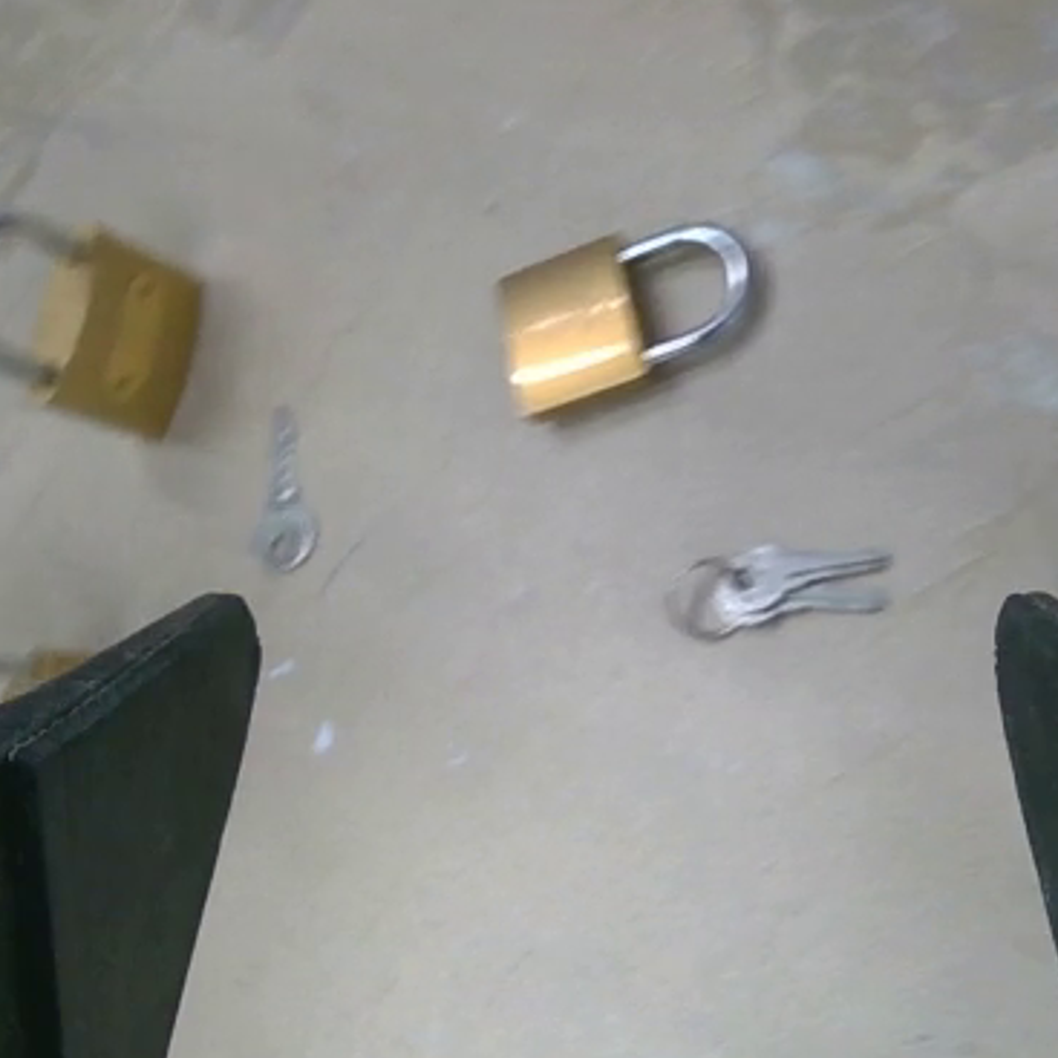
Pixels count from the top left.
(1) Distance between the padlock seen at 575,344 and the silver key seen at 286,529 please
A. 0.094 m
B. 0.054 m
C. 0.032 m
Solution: A
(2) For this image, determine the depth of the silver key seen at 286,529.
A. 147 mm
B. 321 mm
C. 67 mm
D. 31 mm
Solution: B
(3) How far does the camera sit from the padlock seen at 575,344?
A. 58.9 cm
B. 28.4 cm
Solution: B
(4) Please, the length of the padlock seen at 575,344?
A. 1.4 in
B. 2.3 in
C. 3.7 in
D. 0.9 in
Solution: B
